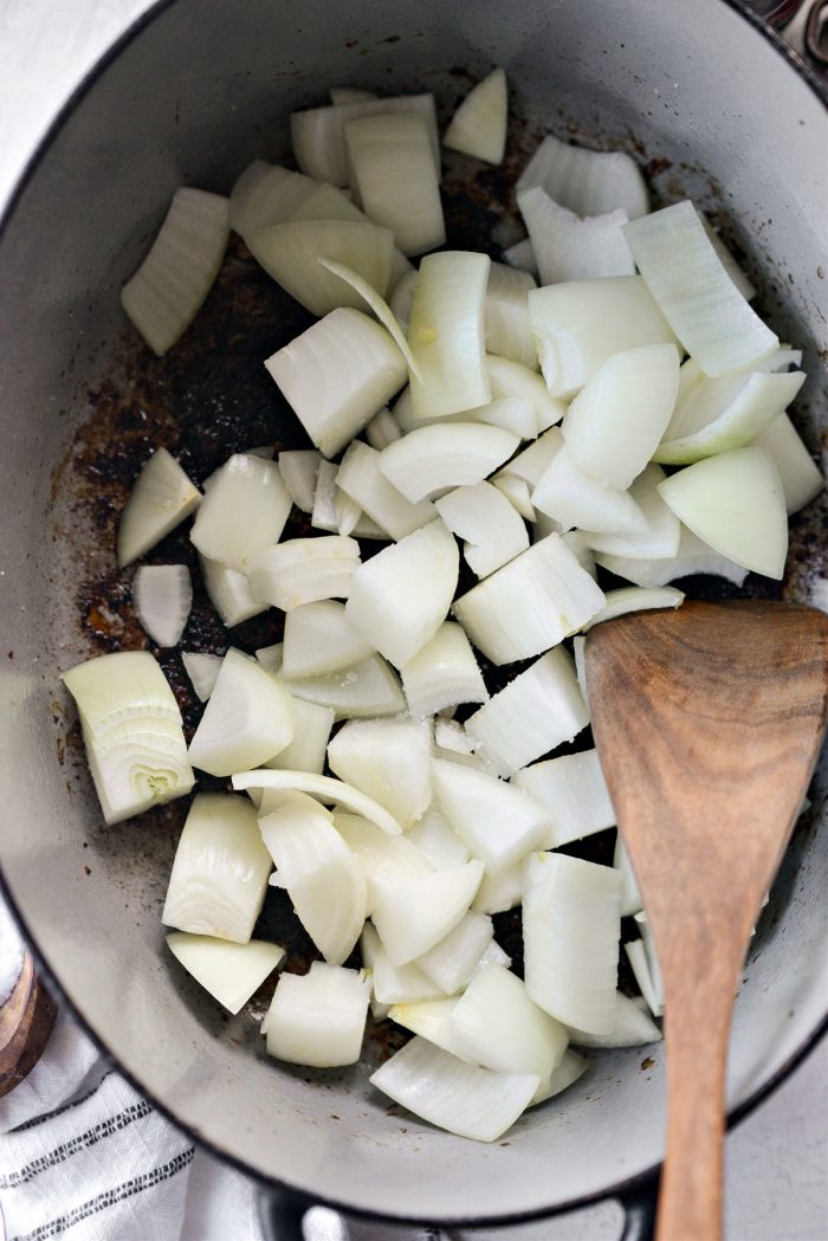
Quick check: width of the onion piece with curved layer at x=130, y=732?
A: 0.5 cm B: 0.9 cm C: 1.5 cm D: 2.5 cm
D
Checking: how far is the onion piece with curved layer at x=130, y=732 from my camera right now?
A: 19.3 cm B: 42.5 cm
B
